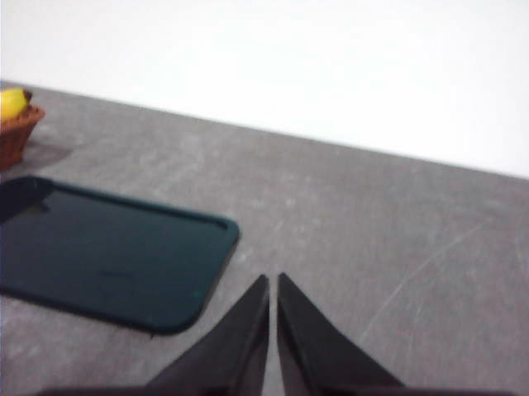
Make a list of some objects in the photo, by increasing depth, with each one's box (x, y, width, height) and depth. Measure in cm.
1. dark green tray: [0, 177, 239, 156], 33.1 cm
2. brown basket: [0, 106, 45, 65], 43.6 cm
3. yellow fruit: [0, 88, 30, 34], 43.6 cm

